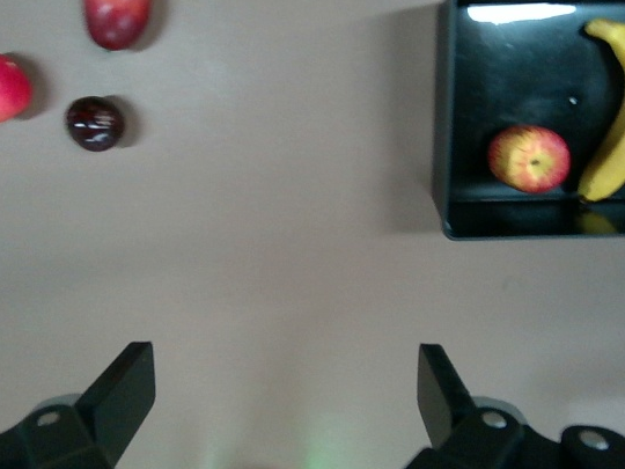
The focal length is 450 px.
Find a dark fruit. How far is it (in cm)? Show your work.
Position in the image: (95, 122)
Edge pixels: (73, 102), (115, 143)
Span in pixels = sqrt((115 - 73)^2 + (143 - 102)^2) = 59 px
Actual span ≈ 6.0 cm
Depth = focal length * actual span / span in pixels = 450 * 6.0 / 59 = 45.8 cm
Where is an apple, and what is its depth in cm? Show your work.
Position in the image: (527, 154)
Edge pixels: (528, 125), (528, 191)
Span in pixels = 191 - 125 = 66 px
Actual span ≈ 6.7 cm
Depth = focal length * actual span / span in pixels = 450 * 6.7 / 66 = 45.7 cm
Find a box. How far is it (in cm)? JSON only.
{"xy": [516, 58], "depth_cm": 48.1}
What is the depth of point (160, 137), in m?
0.527
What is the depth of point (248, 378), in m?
0.617
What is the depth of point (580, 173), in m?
0.512
